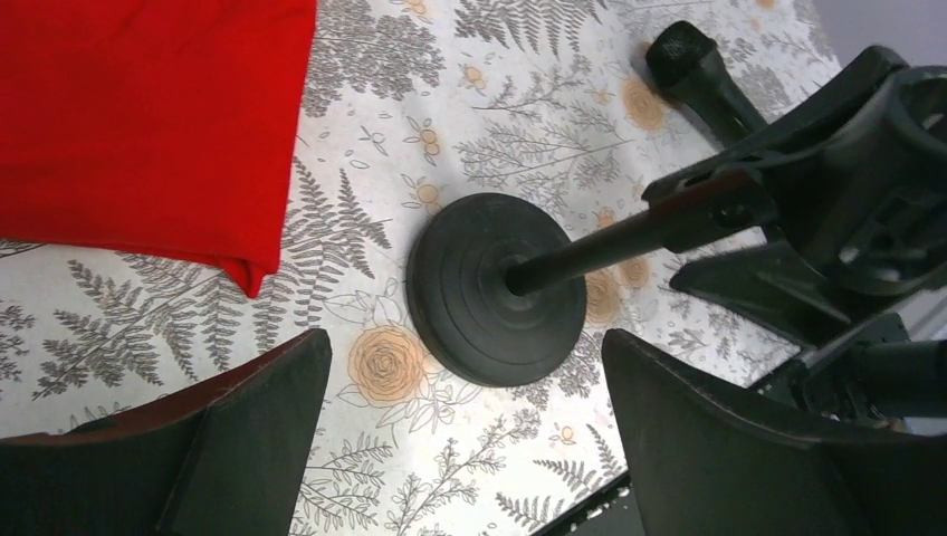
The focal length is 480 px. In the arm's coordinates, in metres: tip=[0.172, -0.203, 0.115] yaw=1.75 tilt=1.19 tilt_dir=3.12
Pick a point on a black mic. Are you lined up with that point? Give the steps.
Black mic: pixel (681, 56)
Going straight down, the gripper lands at: (373, 360)
Gap right in the image ~ 0.212 m
Gap up in the image ~ 0.234 m
Image right, in the arm's axes = (cos(yaw), sin(yaw)) = (cos(1.75), sin(1.75)) = (-0.178, 0.984)
Image up, in the arm's axes = (-sin(yaw), cos(yaw)) = (-0.984, -0.178)
Move = gap right * image right + gap up * image up = 0.212 * (-0.178, 0.984) + 0.234 * (-0.984, -0.178) = (-0.268, 0.167) m
Target = tip + move = (0.172, -0.203) + (-0.268, 0.167) = (-0.096, -0.036) m
Distance to move = sqrt((-0.268)**2 + 0.167**2) = 0.316 m
Lined up (within 0.02 m)? 0.316 >= 0.02, so no
